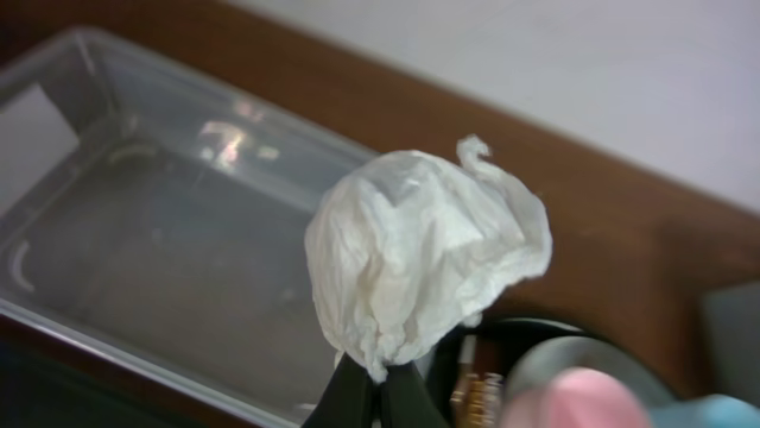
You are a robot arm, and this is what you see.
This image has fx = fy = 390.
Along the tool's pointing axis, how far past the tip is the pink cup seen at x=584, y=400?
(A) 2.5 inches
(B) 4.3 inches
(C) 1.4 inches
(B)

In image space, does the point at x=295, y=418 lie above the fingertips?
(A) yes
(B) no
(B)

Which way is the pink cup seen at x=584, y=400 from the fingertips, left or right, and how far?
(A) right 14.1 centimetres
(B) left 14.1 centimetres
(A)

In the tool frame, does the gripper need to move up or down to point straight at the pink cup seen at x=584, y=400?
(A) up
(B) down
(B)

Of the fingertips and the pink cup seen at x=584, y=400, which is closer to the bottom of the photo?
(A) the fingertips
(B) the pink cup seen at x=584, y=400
(B)

